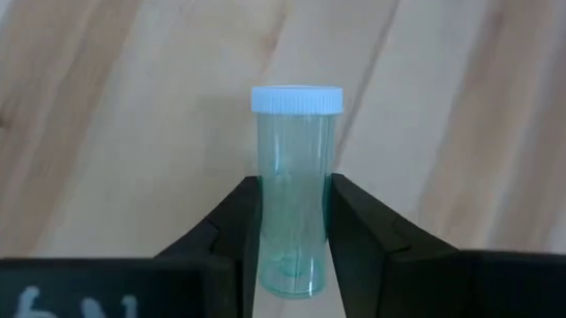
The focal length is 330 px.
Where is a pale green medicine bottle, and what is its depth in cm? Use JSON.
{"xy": [296, 194], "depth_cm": 9.7}
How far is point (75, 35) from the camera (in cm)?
11.3
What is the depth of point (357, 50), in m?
0.140
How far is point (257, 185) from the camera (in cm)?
9.7
